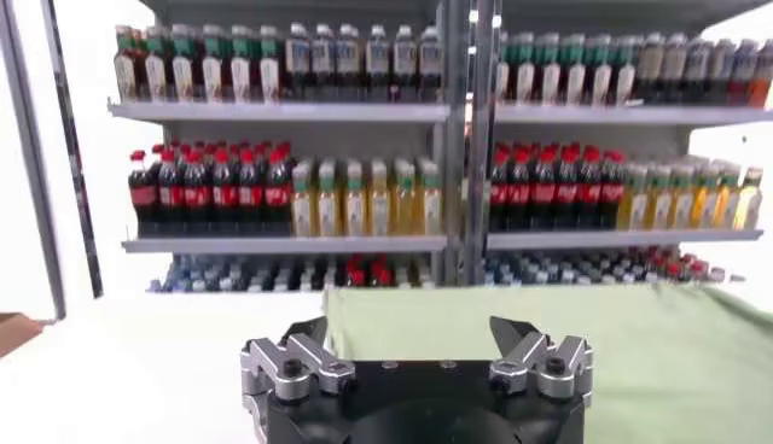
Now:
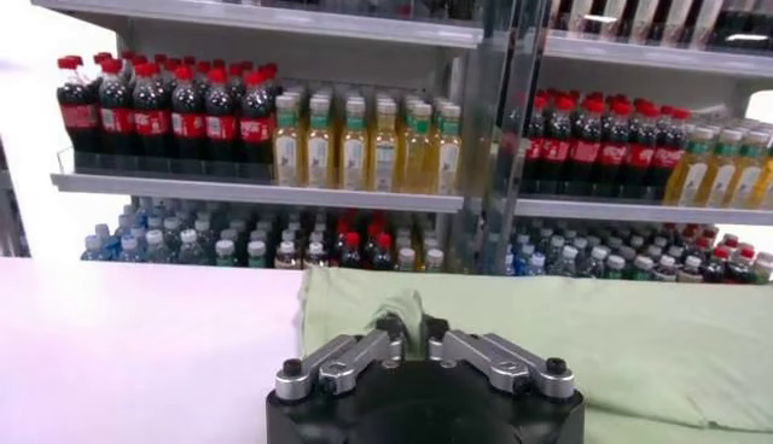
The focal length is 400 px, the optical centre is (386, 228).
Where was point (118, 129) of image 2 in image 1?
[172, 203]
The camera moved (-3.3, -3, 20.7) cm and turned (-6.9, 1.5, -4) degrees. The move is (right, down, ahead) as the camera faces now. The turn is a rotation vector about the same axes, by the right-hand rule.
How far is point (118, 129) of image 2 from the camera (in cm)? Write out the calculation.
Same point in image 1: (172, 203)
Lens distortion: small
Corrected for the turn = (172, 203) rotated by (6.9, -1.5, 4) degrees = (159, 137)
Parallax in x = 159 - 118 = 41 px
Pixels from centre = 159 - 386 = -227 px
Depth = (focal length × move right - pixels from centre × move ahead) / parallax = (400 × (-3.3) - (-227) × 20.7) / 41 = (-1320 - (-4698.9)) / 41 = 3378.9 / 41 = 82.4 cm
